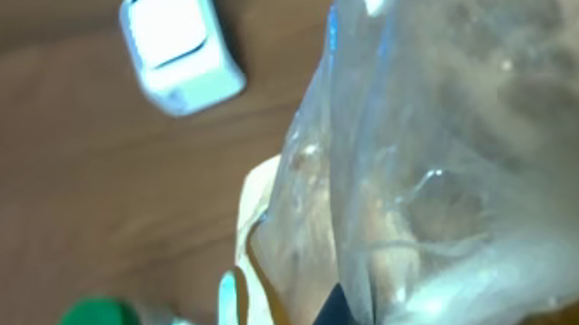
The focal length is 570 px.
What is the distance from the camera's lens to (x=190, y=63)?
57.4 centimetres

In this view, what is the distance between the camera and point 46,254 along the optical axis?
2.142 feet

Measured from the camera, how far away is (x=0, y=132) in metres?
0.75

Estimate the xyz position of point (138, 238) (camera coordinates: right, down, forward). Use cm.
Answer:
(-14.8, 7.5, 60.9)

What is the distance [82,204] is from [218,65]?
0.722 ft

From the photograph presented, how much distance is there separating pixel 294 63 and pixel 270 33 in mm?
53

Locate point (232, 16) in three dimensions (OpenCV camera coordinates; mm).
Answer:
(-64, -169, 657)

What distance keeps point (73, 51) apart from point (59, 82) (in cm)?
4.3

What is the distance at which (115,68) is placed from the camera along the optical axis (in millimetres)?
705

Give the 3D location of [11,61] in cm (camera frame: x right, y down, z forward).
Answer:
(-35.6, -13.4, 78.7)

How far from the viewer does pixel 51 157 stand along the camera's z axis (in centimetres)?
69.9

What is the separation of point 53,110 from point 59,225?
0.15 metres

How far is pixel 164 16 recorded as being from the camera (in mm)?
584

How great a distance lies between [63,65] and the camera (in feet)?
2.44

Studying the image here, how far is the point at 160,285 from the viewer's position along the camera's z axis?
580 millimetres

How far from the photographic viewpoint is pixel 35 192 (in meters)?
0.69
